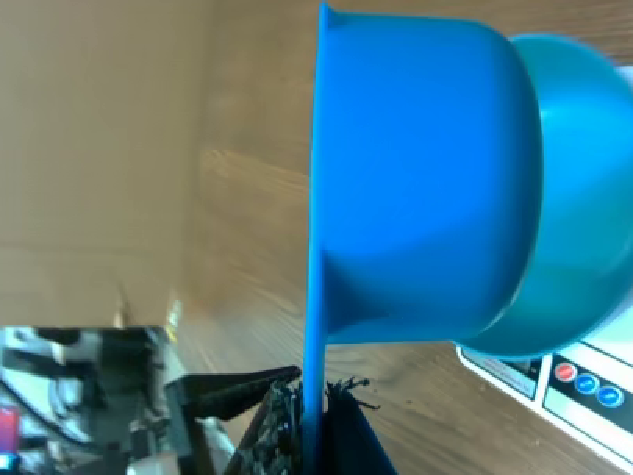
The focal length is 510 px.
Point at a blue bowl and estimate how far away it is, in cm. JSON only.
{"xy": [600, 208], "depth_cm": 28.2}
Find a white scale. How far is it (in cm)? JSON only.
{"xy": [611, 388], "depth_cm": 28.8}
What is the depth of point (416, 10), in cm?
47.9
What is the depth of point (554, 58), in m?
0.254
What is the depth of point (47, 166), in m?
0.863
